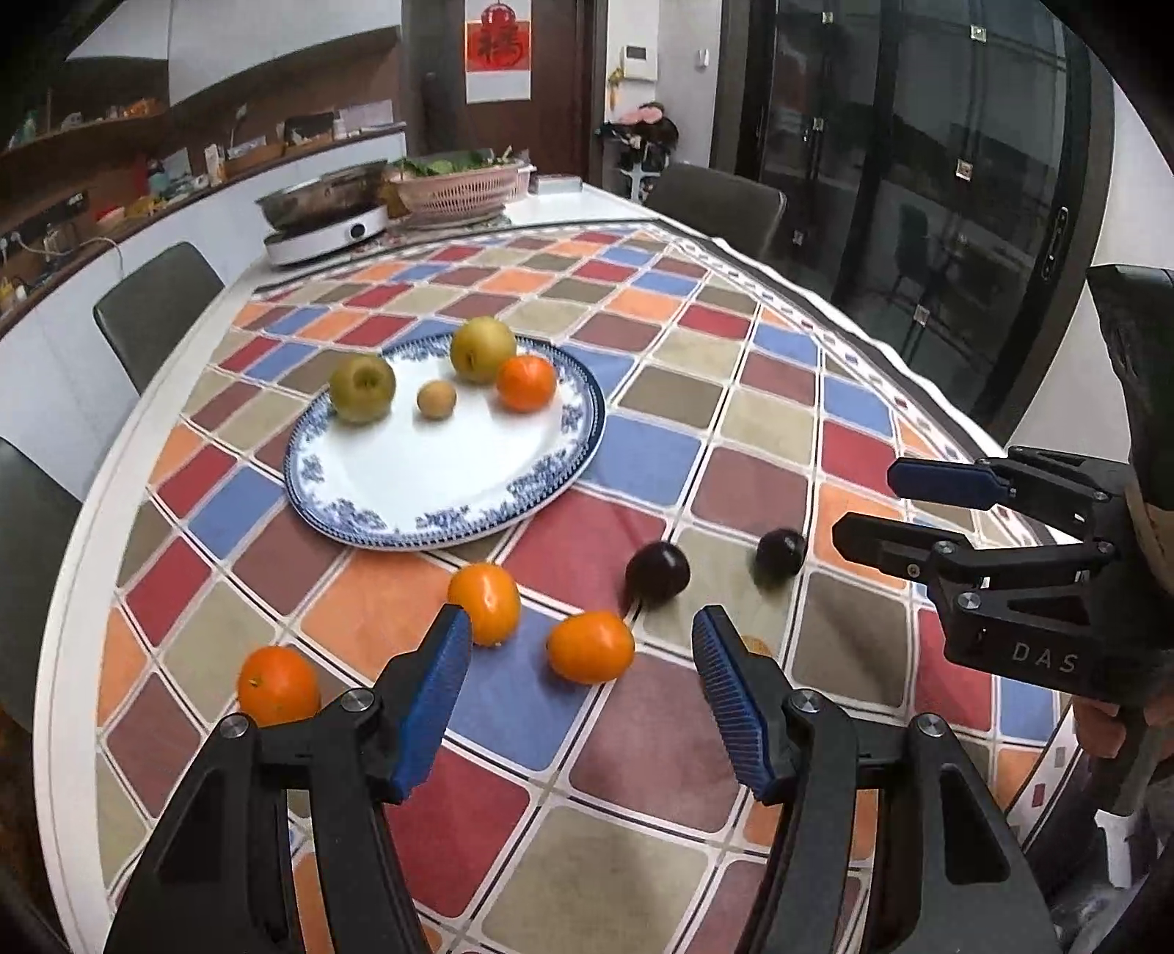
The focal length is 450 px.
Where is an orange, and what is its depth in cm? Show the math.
Location: (525, 382)
Edges: (494, 383), (558, 383)
Apparent size = 558 − 494 = 64 px
Real size ≈ 4.2 cm
Distance = focal length × real size / apparent size = 450 × 4.2 / 64 = 29.5 cm
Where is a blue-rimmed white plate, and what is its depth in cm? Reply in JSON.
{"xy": [441, 478], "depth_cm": 25.9}
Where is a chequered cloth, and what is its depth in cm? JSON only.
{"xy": [661, 456], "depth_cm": 27.9}
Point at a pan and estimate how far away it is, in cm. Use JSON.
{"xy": [323, 197], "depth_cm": 53.3}
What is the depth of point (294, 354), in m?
0.379
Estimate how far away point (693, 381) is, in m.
0.337
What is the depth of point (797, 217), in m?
1.383
